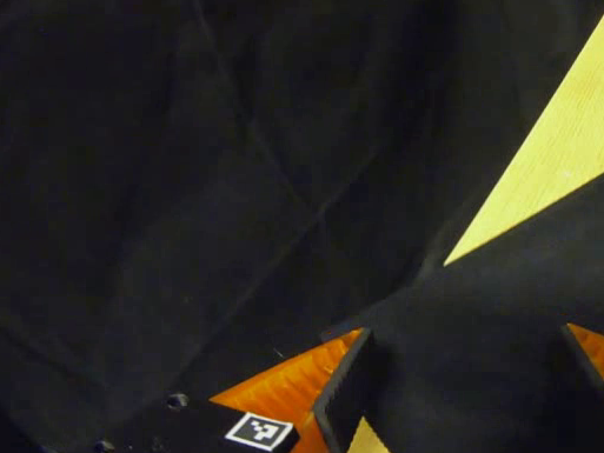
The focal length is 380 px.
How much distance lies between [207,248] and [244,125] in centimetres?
12.4

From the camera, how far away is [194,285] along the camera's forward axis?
1.101ft

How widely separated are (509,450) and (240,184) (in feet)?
0.96

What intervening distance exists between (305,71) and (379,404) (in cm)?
31.2

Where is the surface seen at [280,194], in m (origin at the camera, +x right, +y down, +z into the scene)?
(-0.021, -0.034, 0.366)

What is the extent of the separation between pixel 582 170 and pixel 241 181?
26.9 centimetres

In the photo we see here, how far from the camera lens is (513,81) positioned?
2.233 feet

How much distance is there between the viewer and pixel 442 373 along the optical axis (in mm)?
136

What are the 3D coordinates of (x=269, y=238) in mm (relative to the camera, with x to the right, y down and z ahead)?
(-34, 14, 374)

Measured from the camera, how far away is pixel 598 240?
5.27 inches

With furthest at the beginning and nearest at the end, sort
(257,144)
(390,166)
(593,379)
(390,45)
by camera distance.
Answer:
(390,166), (390,45), (257,144), (593,379)

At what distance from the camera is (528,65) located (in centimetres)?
65.8

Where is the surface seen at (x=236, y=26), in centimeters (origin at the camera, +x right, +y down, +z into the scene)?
(-7.0, -17.2, 26.2)

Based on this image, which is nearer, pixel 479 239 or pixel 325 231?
pixel 479 239

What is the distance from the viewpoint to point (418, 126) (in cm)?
52.7

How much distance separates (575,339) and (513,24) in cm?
80.3

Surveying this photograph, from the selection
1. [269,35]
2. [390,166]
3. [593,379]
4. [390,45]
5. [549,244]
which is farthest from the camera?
[390,166]

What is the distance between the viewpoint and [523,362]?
0.398ft

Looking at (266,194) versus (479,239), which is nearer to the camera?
(479,239)

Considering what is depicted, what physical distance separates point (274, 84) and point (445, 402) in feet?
0.98

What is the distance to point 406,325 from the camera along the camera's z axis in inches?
6.16

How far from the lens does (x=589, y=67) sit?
219 mm

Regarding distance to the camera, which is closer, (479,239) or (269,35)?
(479,239)
